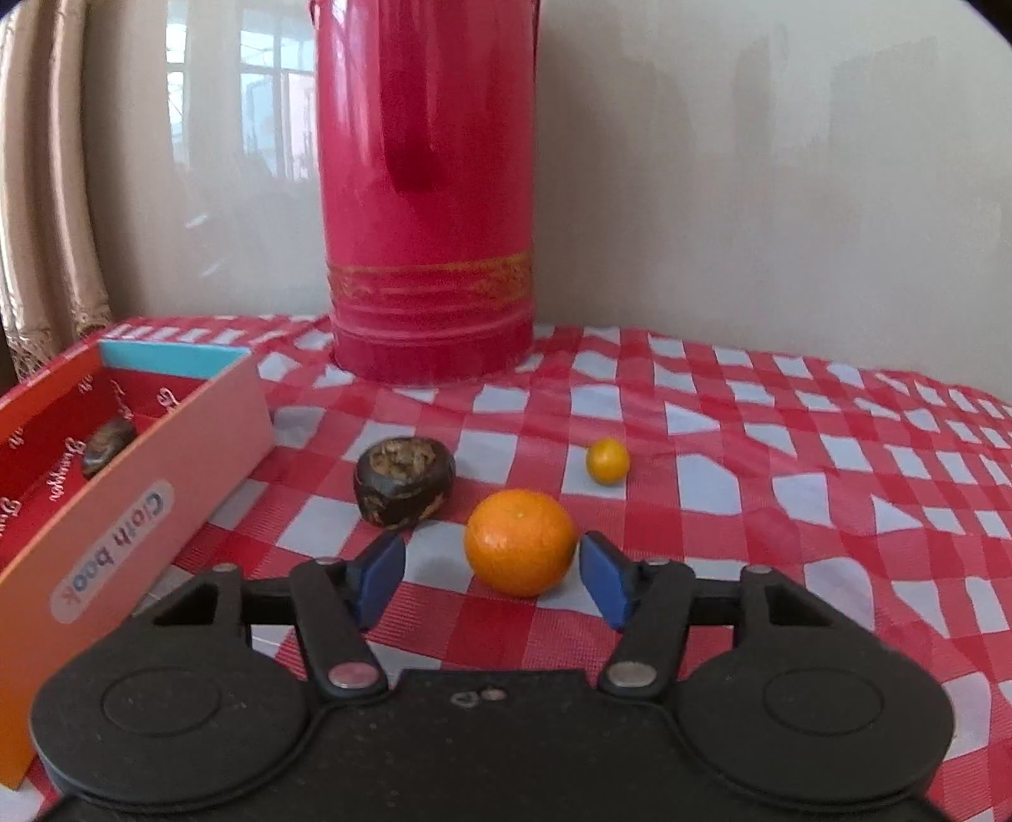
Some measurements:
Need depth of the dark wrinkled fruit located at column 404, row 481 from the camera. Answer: approx. 18.6 cm
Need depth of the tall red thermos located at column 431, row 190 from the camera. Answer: approx. 23.3 cm
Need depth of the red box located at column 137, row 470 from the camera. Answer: approx. 14.4 cm
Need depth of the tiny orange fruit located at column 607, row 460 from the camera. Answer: approx. 20.9 cm
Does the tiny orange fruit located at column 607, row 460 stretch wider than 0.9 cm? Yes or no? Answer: yes
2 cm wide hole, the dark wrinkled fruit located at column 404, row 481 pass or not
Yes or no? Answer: no
